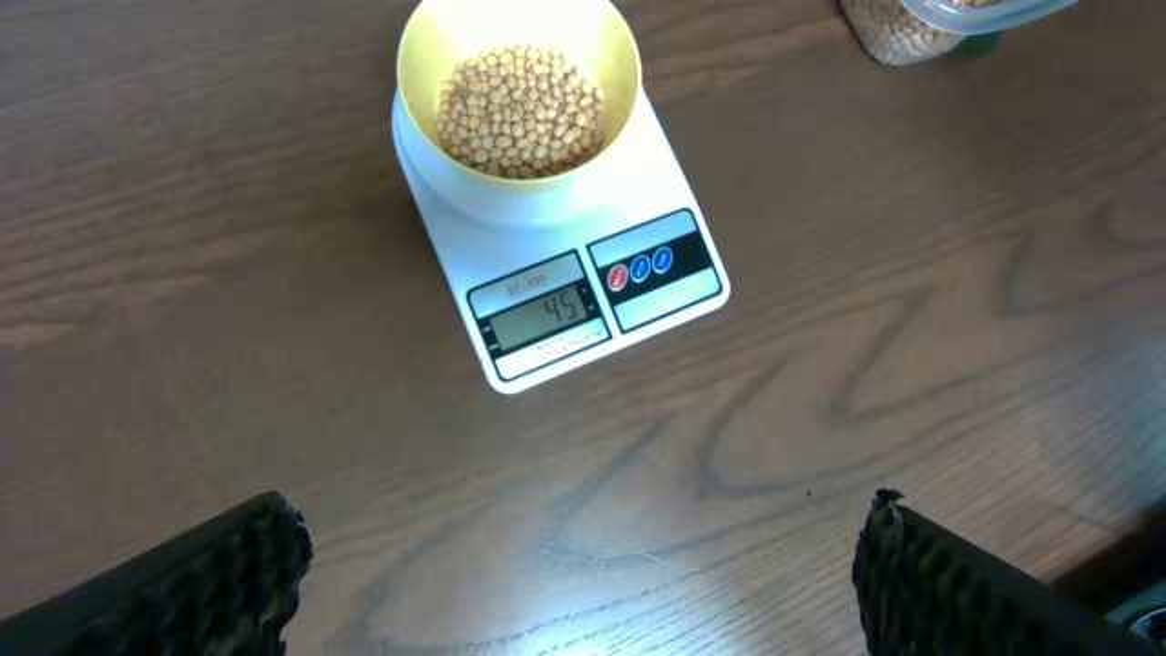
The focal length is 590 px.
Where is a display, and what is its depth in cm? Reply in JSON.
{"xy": [556, 310], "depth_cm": 33.2}
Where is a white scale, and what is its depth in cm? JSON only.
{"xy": [580, 263], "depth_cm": 33.6}
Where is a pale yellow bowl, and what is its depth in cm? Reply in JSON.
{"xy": [443, 37], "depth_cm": 30.6}
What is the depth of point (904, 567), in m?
0.087
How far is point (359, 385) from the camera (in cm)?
33.1
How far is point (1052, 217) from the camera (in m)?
0.401
